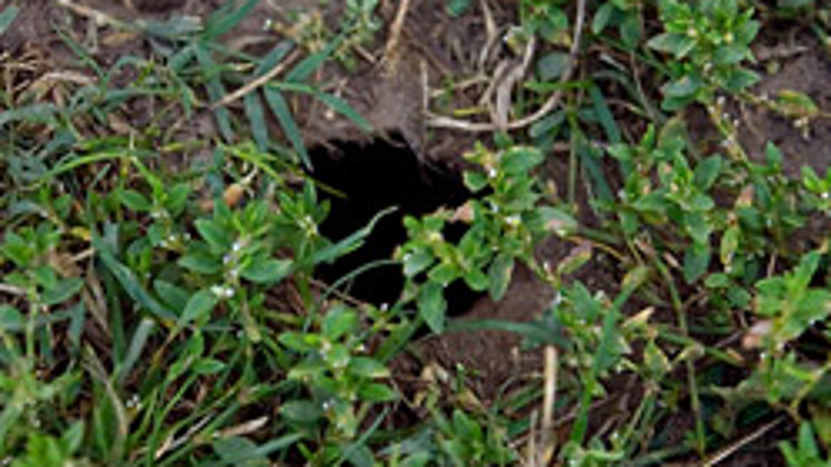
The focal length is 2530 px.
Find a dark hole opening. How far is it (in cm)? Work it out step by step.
Position in the image: (382, 201)
Edges: (368, 145), (398, 298)
Span in the image = sqrt((398 - 368)^2 + (298 - 145)^2) = 156 px
Real span: about 5.0 cm
Depth = focal length * real span / span in the image = 2530 * 5.0 / 156 = 81.1 cm
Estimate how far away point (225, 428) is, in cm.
76.2
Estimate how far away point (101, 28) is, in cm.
81.5
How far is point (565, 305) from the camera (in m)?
0.768
